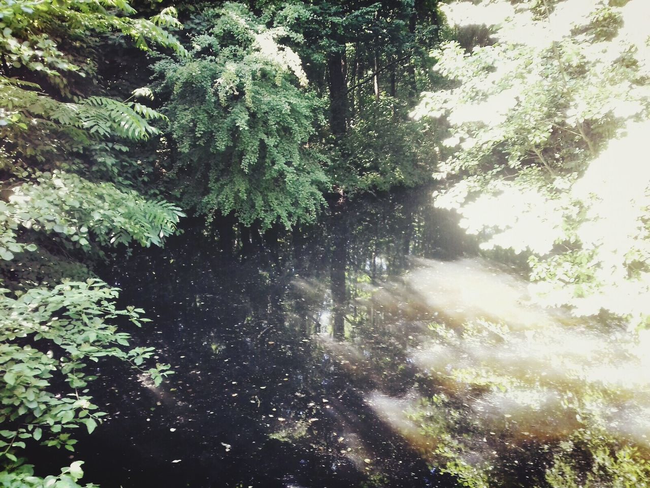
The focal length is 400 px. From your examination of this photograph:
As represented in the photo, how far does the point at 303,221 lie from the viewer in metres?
10.8

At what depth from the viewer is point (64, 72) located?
6.61 m

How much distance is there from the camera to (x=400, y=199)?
14984 millimetres

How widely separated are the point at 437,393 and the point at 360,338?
5.35 feet

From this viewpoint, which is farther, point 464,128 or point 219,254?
point 219,254

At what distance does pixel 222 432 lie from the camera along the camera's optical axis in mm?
4480

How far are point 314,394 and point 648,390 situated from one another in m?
4.24

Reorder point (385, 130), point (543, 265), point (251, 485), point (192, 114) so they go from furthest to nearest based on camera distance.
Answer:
point (385, 130)
point (192, 114)
point (543, 265)
point (251, 485)

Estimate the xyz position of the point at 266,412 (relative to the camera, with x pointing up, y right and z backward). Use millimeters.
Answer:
(-2013, -697, -4797)

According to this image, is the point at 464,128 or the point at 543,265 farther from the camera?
the point at 464,128

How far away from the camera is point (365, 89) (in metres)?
18.1

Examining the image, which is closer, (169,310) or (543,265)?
(543,265)

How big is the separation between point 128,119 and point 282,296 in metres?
4.35

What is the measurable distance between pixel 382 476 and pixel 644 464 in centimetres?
267

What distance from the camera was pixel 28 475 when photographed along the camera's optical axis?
6.38ft

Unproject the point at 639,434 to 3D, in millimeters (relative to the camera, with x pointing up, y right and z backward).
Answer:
(-2099, 3458, -4402)

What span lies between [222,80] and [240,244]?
422 centimetres

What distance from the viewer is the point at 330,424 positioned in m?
4.62

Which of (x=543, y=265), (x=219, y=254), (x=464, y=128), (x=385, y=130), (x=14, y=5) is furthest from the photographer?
(x=385, y=130)

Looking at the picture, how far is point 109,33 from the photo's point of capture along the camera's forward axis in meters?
7.35

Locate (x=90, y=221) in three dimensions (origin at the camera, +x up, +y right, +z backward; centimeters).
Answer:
(20, -214, -365)

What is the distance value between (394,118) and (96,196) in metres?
13.3

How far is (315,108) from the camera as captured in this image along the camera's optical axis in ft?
38.1
